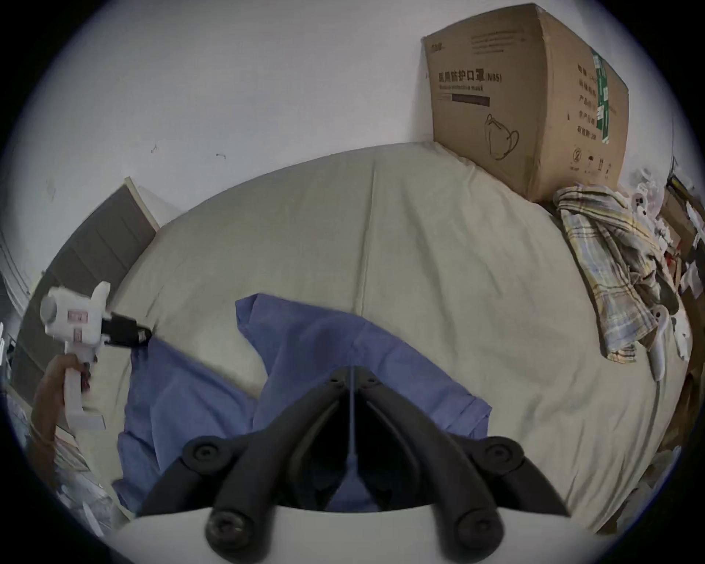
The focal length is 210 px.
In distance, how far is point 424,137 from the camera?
735mm

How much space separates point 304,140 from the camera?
711mm

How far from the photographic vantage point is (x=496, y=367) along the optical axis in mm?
164

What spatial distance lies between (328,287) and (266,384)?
143 millimetres

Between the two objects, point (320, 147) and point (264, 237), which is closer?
point (264, 237)

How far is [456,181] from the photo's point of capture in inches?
16.57

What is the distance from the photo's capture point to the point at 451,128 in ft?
1.867

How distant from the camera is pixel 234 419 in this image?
168mm

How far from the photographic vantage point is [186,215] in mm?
743

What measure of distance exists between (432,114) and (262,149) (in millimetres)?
738

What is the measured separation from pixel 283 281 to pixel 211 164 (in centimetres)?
85.0

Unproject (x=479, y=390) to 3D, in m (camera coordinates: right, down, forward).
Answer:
(0.119, 0.101, 0.155)

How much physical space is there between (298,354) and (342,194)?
376mm

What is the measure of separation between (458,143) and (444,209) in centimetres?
47.2

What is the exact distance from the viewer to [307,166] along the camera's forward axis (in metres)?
0.691

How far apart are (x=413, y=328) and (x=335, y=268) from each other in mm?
137

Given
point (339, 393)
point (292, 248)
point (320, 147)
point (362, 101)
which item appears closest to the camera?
point (339, 393)

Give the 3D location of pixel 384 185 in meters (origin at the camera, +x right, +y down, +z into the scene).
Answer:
(0.075, -0.225, 0.448)

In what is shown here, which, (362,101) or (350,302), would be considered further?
(362,101)

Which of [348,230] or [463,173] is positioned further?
[463,173]

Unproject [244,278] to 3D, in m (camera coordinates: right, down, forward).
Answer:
(-0.182, -0.006, 0.321)

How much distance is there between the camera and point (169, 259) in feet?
1.545

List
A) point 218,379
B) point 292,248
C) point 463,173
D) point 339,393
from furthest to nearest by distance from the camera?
point 463,173, point 292,248, point 218,379, point 339,393
